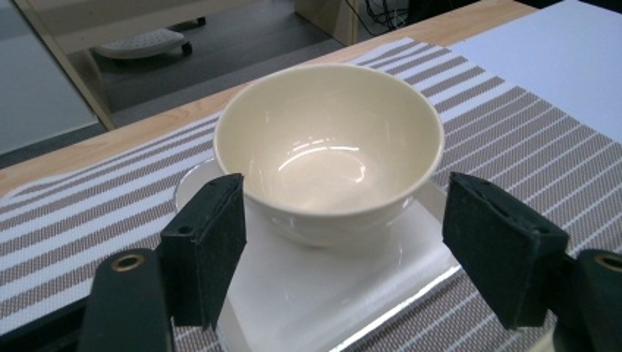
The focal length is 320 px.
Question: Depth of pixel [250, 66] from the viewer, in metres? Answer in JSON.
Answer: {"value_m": 1.515}

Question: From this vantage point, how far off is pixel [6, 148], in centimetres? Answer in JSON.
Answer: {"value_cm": 110.1}

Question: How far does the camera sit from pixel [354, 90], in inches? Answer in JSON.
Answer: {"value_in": 8.3}

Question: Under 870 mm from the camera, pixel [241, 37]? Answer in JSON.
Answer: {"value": false}

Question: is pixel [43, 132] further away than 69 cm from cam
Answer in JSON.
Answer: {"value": true}

